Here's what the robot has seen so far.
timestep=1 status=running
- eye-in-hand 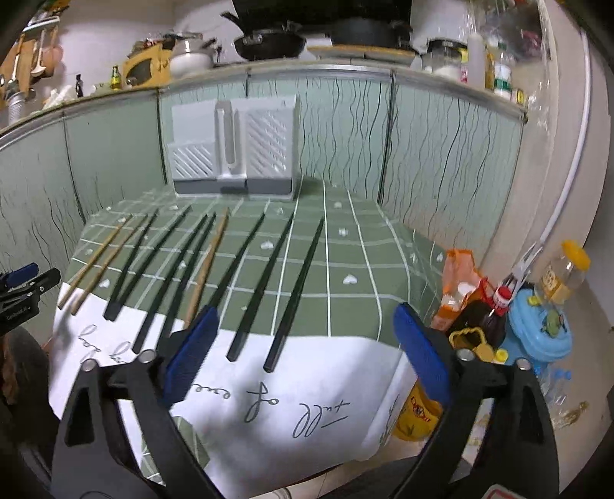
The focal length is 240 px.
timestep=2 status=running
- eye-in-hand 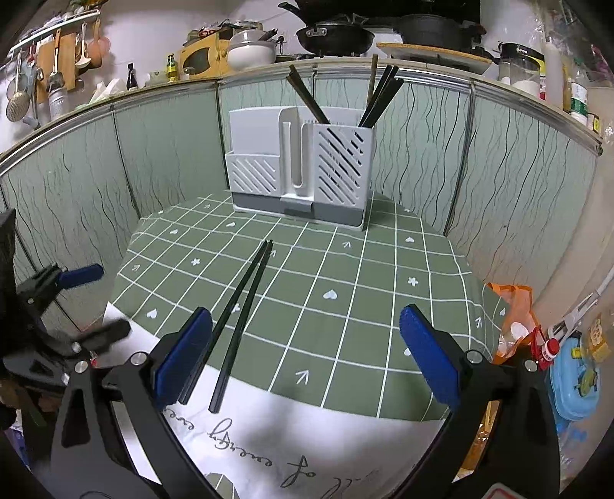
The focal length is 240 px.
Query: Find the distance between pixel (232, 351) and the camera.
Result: Approximately 20.5 cm.
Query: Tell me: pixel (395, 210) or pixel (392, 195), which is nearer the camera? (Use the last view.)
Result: Pixel (395, 210).
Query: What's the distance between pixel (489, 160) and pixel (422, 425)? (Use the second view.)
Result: Approximately 58.5 cm.
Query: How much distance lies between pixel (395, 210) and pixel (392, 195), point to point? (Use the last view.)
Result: Approximately 25.1 cm.
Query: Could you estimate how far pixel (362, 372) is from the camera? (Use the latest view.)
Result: Approximately 18.8 cm.
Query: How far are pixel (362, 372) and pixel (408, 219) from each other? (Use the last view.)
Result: Approximately 30.0 cm.
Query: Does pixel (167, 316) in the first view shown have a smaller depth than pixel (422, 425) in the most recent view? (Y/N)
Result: N.
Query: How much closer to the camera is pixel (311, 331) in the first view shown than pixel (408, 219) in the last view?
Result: 20.9 cm.
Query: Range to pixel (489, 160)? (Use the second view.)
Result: Approximately 42.2 cm.
